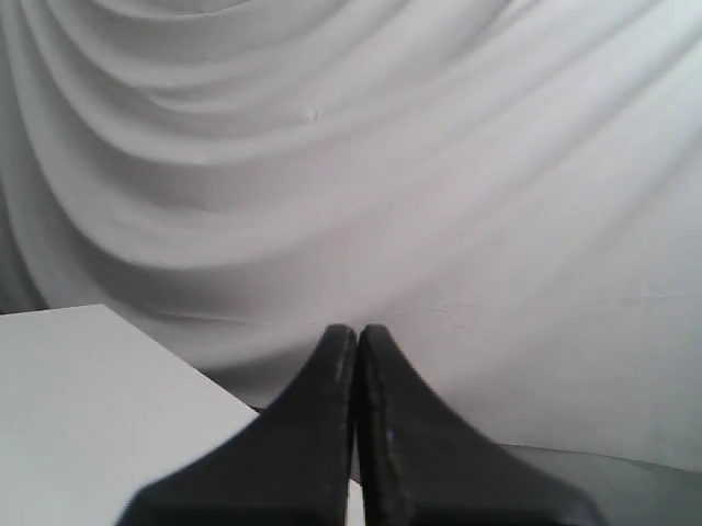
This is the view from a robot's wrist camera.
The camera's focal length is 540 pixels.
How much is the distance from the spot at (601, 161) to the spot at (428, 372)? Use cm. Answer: 43.1
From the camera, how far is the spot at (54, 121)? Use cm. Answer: 98.6
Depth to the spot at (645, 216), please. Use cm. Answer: 74.9
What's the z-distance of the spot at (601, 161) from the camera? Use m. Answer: 0.777
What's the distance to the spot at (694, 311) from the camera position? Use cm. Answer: 71.9
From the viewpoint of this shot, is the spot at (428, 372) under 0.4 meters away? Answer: No.
